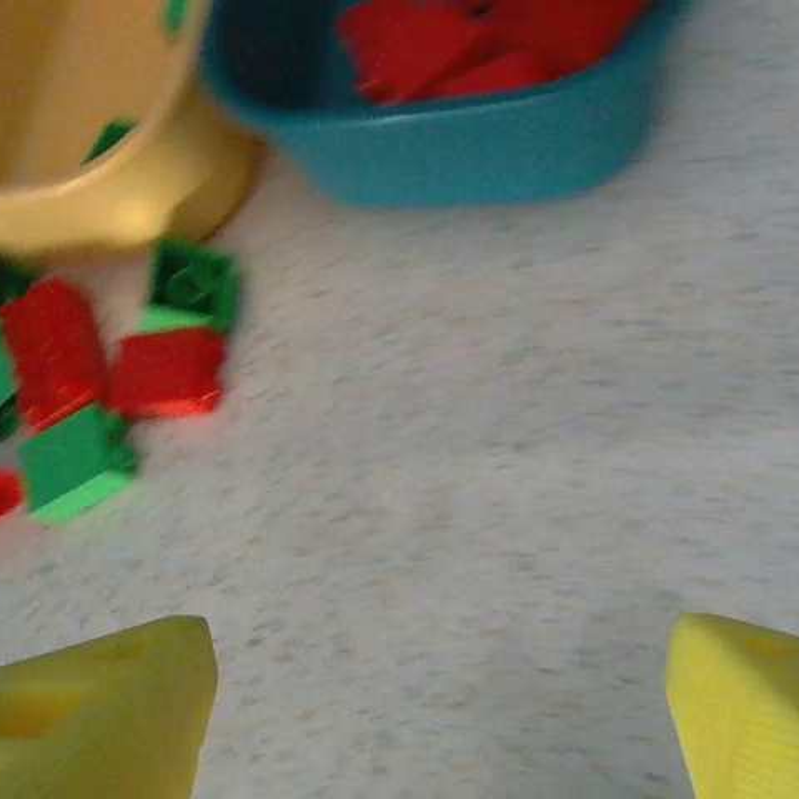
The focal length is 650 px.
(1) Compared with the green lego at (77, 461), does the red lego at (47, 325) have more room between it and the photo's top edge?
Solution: no
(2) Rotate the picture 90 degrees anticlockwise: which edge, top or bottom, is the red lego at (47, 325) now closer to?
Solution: bottom
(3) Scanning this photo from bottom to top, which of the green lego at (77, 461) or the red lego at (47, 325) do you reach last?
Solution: the red lego
